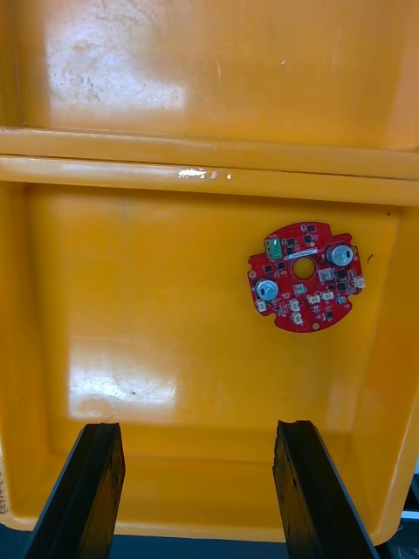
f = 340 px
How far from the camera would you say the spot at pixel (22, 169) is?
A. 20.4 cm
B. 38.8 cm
A.
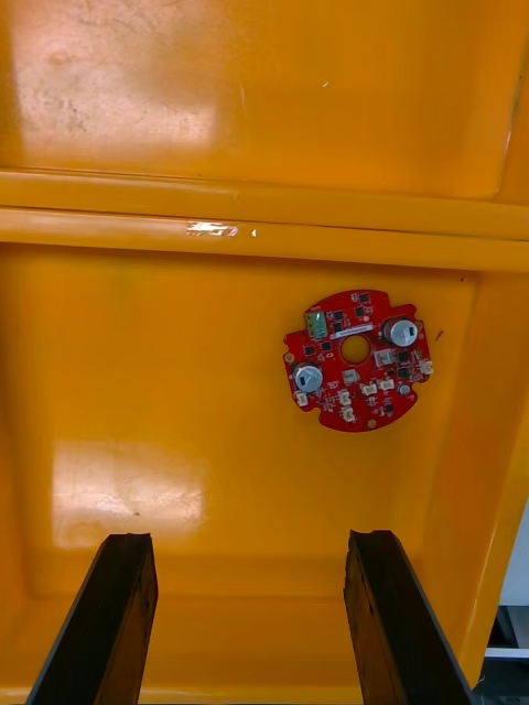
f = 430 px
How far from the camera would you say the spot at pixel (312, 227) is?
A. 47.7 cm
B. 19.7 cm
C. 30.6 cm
B.
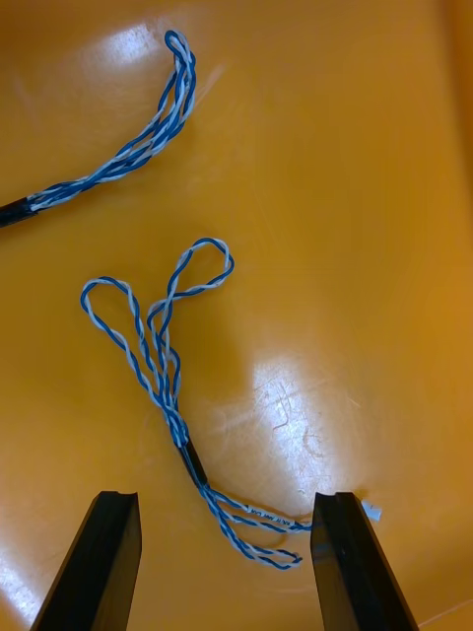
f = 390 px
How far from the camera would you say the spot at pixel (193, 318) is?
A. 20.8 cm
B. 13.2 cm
B.
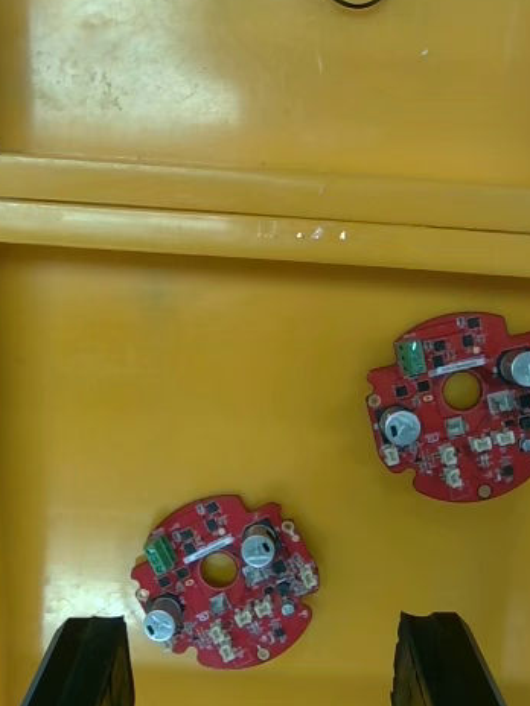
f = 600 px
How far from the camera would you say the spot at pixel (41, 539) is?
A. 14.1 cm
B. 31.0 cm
B.
